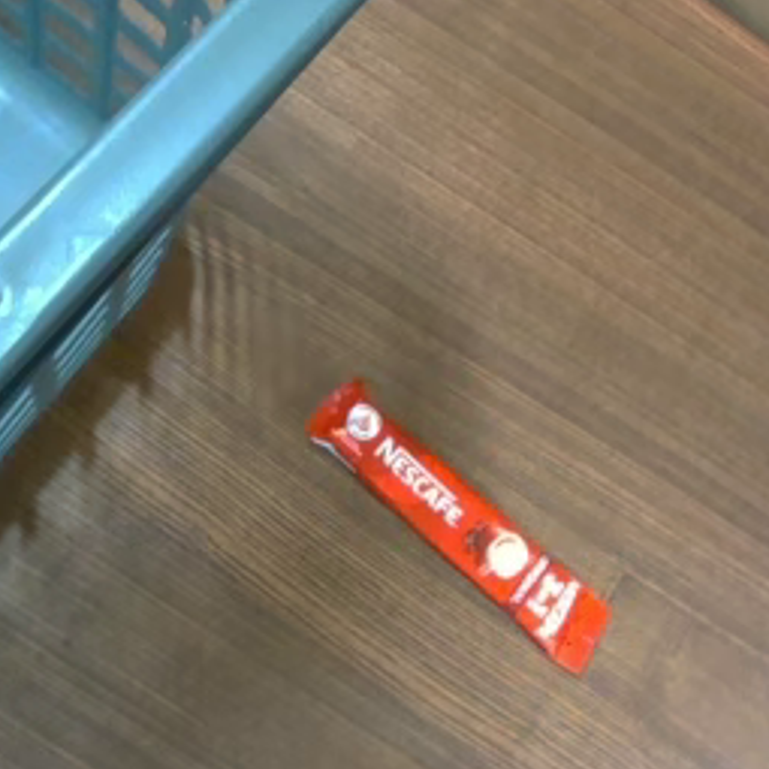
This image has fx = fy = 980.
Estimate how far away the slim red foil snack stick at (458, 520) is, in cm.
42.2
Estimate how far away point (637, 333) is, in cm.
46.4
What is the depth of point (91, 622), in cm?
39.4
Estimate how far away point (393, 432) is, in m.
0.424
